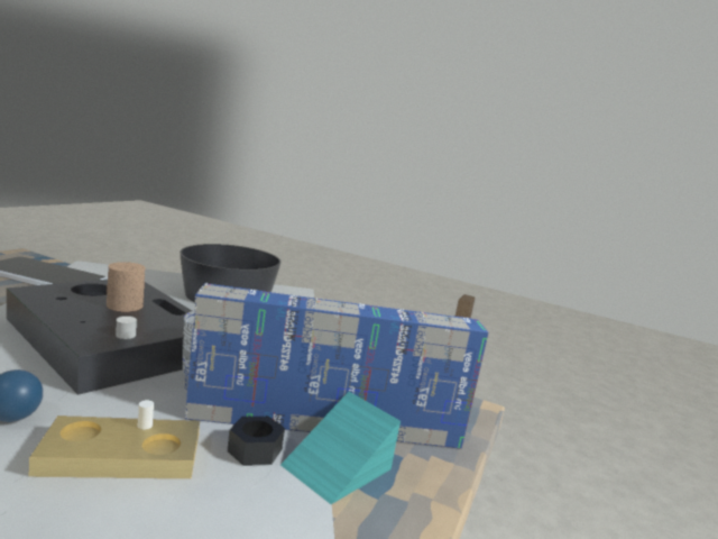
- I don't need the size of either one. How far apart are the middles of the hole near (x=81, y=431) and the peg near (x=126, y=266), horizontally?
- ~21.5 cm
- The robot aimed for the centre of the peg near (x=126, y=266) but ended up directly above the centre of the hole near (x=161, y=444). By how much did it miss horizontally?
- ~24.0 cm
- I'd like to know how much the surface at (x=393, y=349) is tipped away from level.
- ~90 deg
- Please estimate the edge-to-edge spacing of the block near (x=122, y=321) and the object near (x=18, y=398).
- ~3.3 cm
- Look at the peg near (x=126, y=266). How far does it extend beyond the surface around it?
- ~4.5 cm
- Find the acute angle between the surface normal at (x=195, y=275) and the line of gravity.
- ~80 deg
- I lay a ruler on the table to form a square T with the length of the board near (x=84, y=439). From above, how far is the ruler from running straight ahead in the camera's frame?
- ~11 deg
